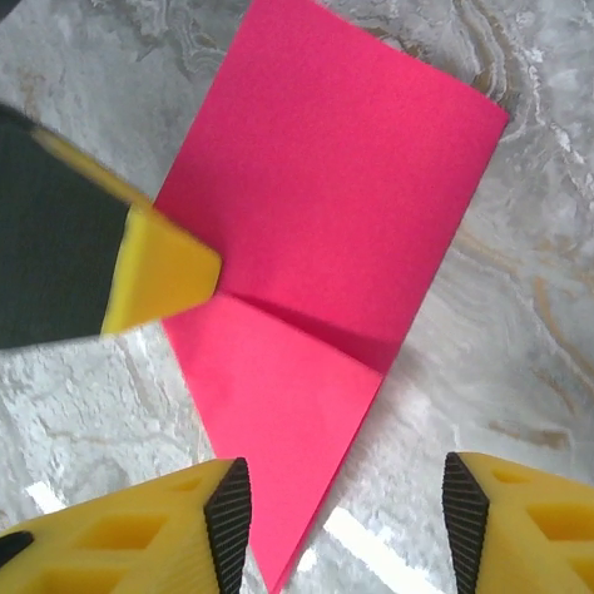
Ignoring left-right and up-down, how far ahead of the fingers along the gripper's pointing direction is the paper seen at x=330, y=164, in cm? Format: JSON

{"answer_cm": 10.8}

